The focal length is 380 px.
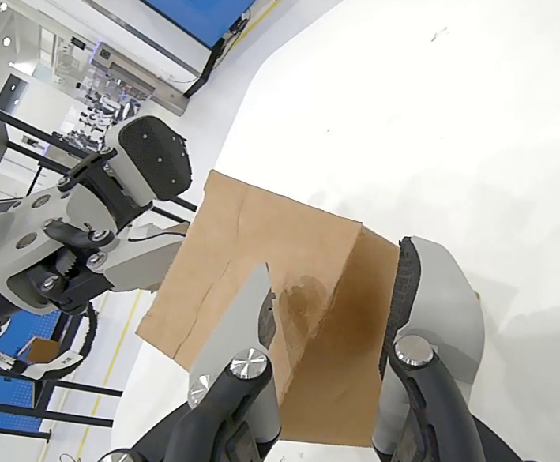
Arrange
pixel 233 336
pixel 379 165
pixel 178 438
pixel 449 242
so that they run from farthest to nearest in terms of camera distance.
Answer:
pixel 379 165 → pixel 449 242 → pixel 233 336 → pixel 178 438

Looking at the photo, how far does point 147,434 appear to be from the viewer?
0.081 meters

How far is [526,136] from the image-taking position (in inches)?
6.81

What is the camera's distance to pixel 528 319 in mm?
136

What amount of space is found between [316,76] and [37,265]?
1.046 feet

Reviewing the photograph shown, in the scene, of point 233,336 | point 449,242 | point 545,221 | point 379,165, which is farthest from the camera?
point 379,165

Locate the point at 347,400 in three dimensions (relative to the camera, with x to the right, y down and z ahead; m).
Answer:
(0.021, 0.059, 0.125)

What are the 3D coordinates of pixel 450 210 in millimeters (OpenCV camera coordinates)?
(88, -10, 194)

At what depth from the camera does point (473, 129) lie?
203mm

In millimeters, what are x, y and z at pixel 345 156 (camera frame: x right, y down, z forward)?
(48, -57, 304)

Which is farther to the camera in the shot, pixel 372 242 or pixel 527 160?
pixel 527 160

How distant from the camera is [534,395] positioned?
0.123 m

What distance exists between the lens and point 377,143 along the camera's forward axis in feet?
0.903

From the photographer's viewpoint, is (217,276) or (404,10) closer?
(217,276)

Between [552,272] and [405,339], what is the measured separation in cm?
9.6

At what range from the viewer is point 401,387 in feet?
0.256

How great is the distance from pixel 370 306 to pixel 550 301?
76mm

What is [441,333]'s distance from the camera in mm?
89

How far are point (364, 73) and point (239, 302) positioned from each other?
0.941 feet

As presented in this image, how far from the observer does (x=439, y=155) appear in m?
0.218

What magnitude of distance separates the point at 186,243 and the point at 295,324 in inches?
2.51

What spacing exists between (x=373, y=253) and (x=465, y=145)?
4.78 inches

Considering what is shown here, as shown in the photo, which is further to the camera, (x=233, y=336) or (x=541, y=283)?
(x=541, y=283)
